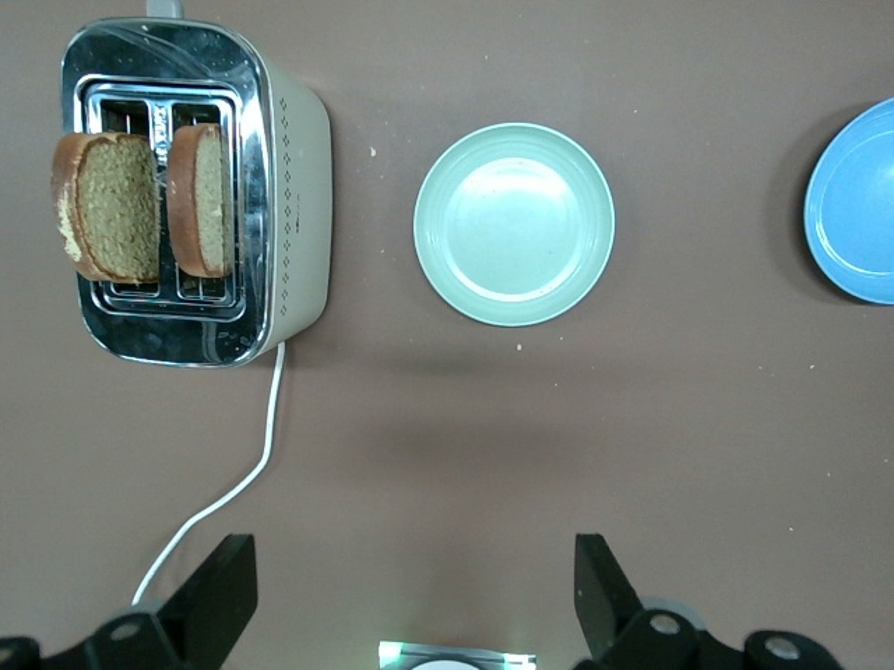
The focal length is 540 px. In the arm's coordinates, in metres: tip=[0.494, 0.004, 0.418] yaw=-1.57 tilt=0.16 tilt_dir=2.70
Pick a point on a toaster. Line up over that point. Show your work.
Toaster: pixel (141, 76)
Spot straight below the gripper: (468, 308)
Offset right in the picture ~ -0.218 m
Offset up in the picture ~ 0.195 m
Picture right, in the arm's axes = (cos(yaw), sin(yaw)) = (cos(-1.57), sin(-1.57)) = (0.001, -1.000)
Picture up, in the arm's axes = (-sin(yaw), cos(yaw)) = (1.000, 0.001)
Move = offset right * picture right + offset up * picture up = -0.218 * (0.001, -1.000) + 0.195 * (1.000, 0.001) = (0.195, 0.218) m
Target = tip + move = (0.494, 0.004) + (0.195, 0.218) = (0.689, 0.222) m
Distance to move = sqrt(0.195**2 + 0.218**2) = 0.292 m
Lined up before moving (within 0.02 m)? 0.292 >= 0.02, so no
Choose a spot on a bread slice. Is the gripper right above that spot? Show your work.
Bread slice: pixel (104, 173)
Spot straight below the gripper: (468, 308)
Offset right in the picture ~ -0.239 m
Offset up in the picture ~ 0.129 m
Picture right, in the arm's axes = (cos(yaw), sin(yaw)) = (cos(-1.57), sin(-1.57)) = (0.001, -1.000)
Picture up, in the arm's axes = (-sin(yaw), cos(yaw)) = (1.000, 0.001)
Move = offset right * picture right + offset up * picture up = -0.239 * (0.001, -1.000) + 0.129 * (1.000, 0.001) = (0.129, 0.239) m
Target = tip + move = (0.494, 0.004) + (0.129, 0.239) = (0.623, 0.243) m
Distance to move = sqrt(0.129**2 + 0.239**2) = 0.272 m
Lined up (within 0.02 m)? 0.272 >= 0.02, so no
